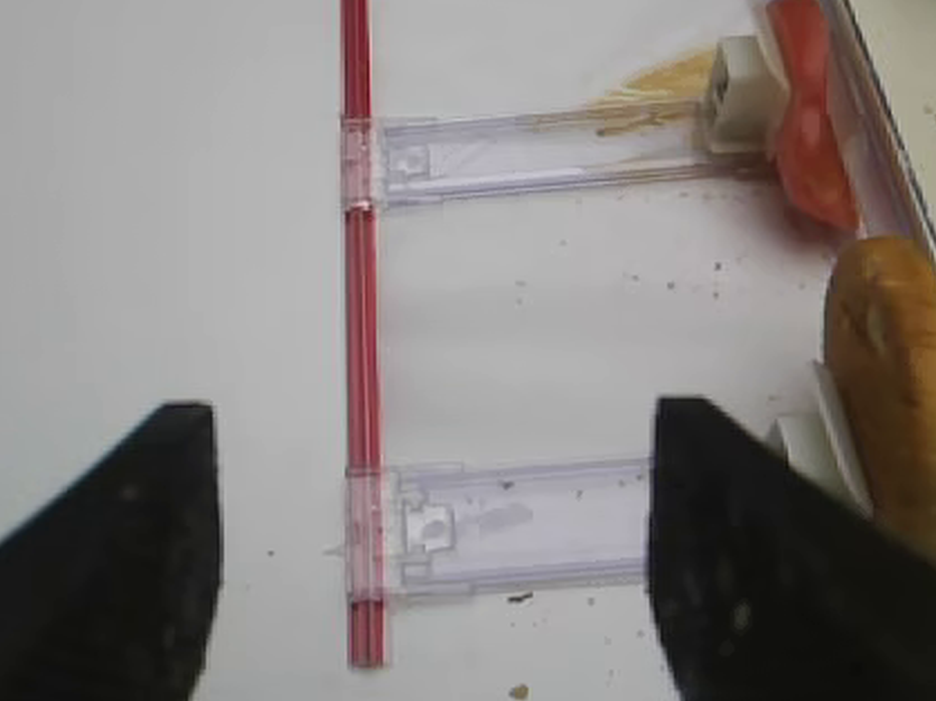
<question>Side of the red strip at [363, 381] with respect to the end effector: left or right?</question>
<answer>left</answer>
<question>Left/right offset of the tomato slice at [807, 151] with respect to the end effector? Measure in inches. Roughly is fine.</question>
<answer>right: 5 in</answer>
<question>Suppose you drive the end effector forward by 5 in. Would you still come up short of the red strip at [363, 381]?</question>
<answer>yes</answer>
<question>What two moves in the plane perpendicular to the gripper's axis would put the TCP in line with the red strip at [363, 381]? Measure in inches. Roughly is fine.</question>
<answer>left: 1 in and down: 4 in</answer>
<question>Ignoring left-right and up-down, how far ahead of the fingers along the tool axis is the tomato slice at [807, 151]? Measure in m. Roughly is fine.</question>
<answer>0.21 m</answer>
